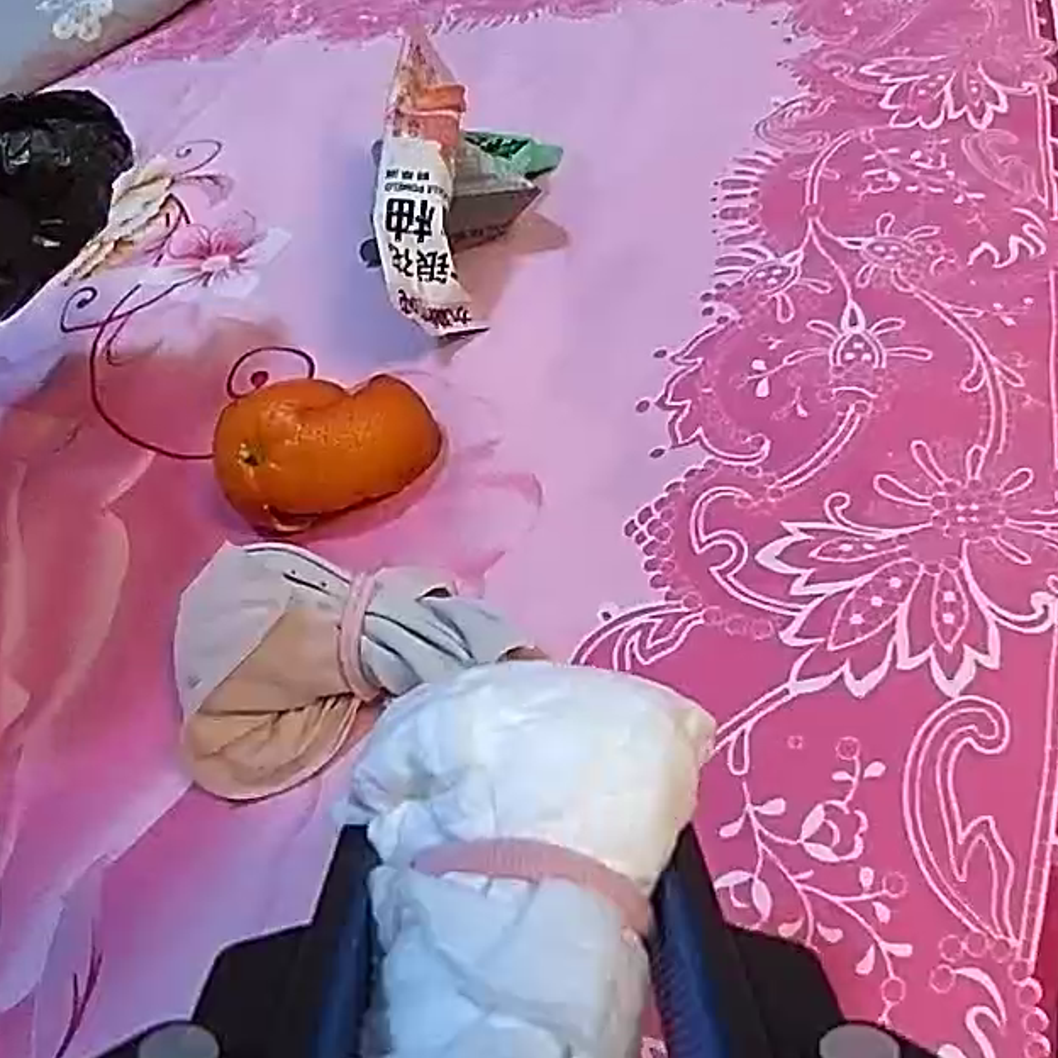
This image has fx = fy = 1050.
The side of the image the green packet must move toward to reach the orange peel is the left.
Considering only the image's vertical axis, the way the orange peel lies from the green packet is down.
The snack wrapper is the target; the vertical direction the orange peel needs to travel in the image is up.
